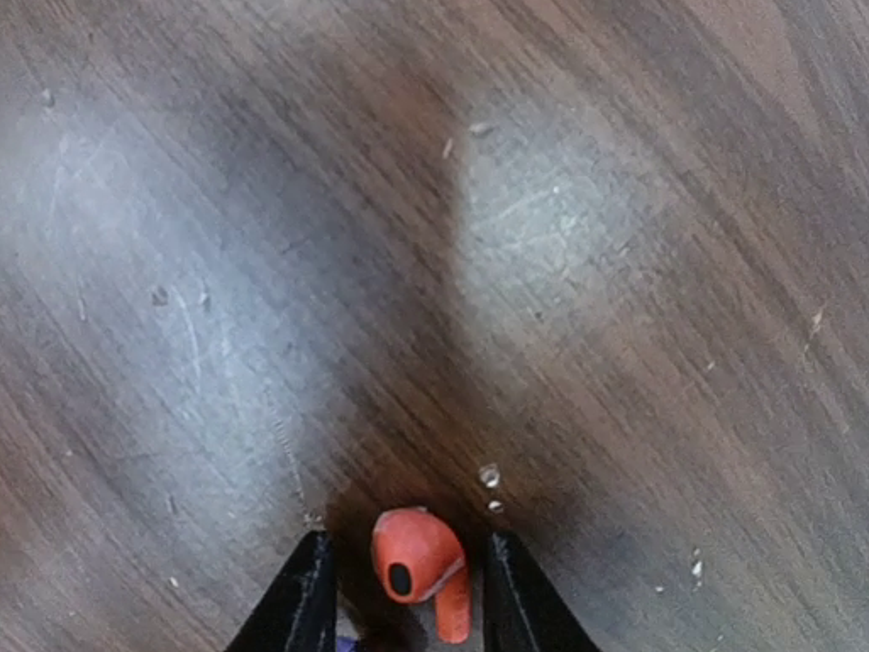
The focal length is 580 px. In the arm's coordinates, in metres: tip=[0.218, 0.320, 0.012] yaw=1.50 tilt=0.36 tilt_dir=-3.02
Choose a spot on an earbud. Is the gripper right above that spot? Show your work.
Earbud: pixel (419, 558)
Going straight down, the gripper lands at: (408, 561)
Error right in the picture ~ 0.002 m
Error up in the picture ~ 0.007 m
Picture right, in the arm's axes = (cos(yaw), sin(yaw)) = (cos(1.50), sin(1.50)) = (0.071, 0.997)
Picture up, in the arm's axes = (-sin(yaw), cos(yaw)) = (-0.997, 0.071)
Move = error right * picture right + error up * picture up = 0.002 * (0.071, 0.997) + 0.007 * (-0.997, 0.071) = (-0.007, 0.002) m
New position = tip + move = (0.218, 0.320) + (-0.007, 0.002) = (0.211, 0.322) m
Length of the move = sqrt((-0.007)**2 + 0.002**2) = 0.007 m
Lined up (within 0.02 m)? 0.007 < 0.02, so yes
